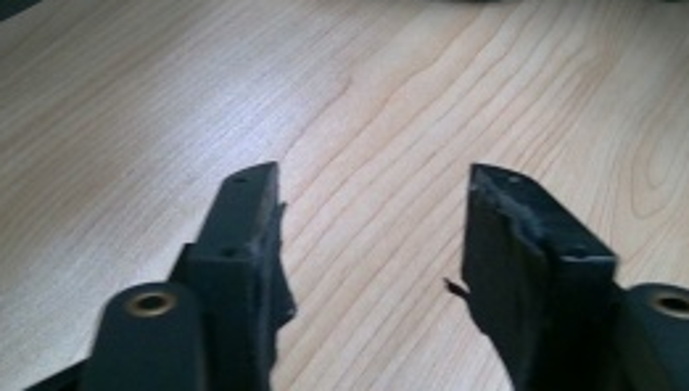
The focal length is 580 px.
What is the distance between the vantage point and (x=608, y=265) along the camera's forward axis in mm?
76

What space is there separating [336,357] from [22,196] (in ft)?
0.337

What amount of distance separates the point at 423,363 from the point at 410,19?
0.474ft

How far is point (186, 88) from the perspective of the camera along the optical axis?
0.192m

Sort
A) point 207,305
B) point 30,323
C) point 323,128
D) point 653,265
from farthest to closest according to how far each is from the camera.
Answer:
point 653,265 → point 323,128 → point 30,323 → point 207,305

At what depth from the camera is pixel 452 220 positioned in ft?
0.703

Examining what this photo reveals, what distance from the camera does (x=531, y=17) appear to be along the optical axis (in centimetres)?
28.5

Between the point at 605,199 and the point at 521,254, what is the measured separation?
0.189 metres

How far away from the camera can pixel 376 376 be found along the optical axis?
0.584ft

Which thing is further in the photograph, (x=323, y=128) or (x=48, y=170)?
(x=323, y=128)

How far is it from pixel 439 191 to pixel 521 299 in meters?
0.134

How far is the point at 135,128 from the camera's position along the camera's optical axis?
17.9 cm

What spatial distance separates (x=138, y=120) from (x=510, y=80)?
16.3cm

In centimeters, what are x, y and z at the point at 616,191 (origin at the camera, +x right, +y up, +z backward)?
(12.0, 0.2, -25.7)

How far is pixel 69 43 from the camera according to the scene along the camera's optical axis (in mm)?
182

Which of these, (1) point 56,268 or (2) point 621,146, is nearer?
(1) point 56,268

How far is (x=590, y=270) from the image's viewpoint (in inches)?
2.98

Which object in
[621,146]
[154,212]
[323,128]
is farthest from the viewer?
[621,146]

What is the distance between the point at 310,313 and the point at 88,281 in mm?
66

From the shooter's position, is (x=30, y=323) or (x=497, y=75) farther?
(x=497, y=75)

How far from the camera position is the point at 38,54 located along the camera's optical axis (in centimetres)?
17.6

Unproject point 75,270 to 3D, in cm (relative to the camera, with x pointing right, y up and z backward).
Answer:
(-7.5, -2.1, -15.5)

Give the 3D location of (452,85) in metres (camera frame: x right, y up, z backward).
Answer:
(0.045, 0.046, -0.243)
